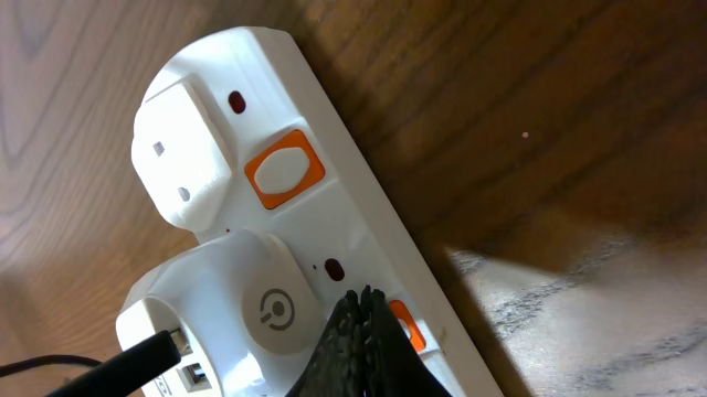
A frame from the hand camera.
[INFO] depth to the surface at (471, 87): 9 cm
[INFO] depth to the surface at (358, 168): 11 cm
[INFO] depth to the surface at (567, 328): 9 cm
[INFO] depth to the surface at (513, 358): 10 cm
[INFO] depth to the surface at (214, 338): 8 cm
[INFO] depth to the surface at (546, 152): 9 cm
